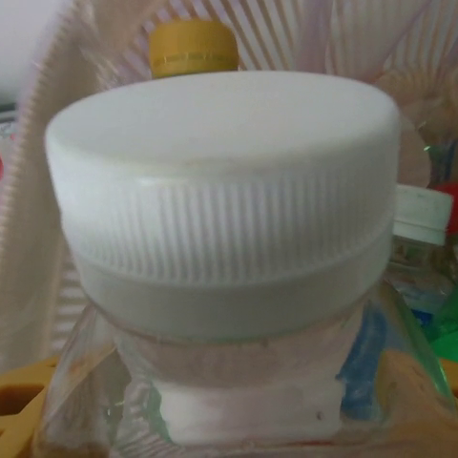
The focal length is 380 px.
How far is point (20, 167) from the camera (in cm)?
11.3
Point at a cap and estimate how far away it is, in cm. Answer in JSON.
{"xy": [423, 209], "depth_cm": 15.7}
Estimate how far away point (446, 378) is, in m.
0.073
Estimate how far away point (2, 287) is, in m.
0.111
